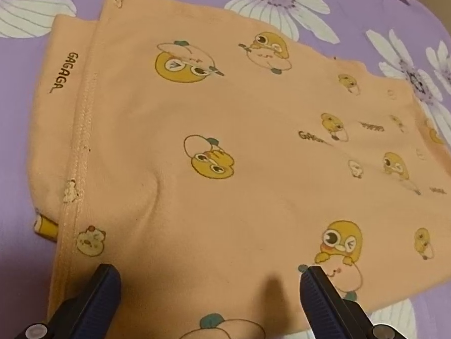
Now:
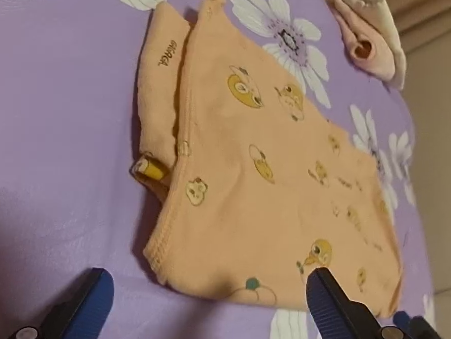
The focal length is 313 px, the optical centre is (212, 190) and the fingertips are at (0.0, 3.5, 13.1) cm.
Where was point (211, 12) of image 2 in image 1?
out of view
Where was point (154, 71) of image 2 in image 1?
[44, 104]
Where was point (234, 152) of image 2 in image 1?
[146, 166]
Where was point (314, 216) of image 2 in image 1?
[317, 193]
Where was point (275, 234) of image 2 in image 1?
[247, 242]
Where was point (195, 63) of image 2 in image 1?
[97, 68]
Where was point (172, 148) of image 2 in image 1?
[57, 197]
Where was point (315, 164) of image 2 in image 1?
[319, 119]
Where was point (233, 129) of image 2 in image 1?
[154, 129]
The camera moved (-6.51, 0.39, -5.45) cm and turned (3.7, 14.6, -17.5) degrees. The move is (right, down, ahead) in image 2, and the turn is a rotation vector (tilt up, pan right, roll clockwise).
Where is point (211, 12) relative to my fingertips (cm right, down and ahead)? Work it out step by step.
Match in image 1: out of view, so can't triangulate
Estimated depth ≈ 23.4 cm
Right of the camera ≈ -0.1 cm
Down from the camera ≈ -15.1 cm
From the fingertips = (right, down, depth) - fingertips = (-0.1, -15.1, 23.4) - (0.0, 3.5, 13.1) = (-0.1, -18.6, 10.3) cm
Between the fingers? no
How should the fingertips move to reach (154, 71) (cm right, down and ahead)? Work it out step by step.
Match in image 1: (44, 104)
Lens distortion: too large to triangulate
Estimated depth ≈ 17.0 cm
Right of the camera ≈ -3.4 cm
Down from the camera ≈ -6.9 cm
From the fingertips = (right, down, depth) - fingertips = (-3.4, -6.9, 17.0) - (0.0, 3.5, 13.1) = (-3.4, -10.4, 3.9) cm
Between the fingers? no
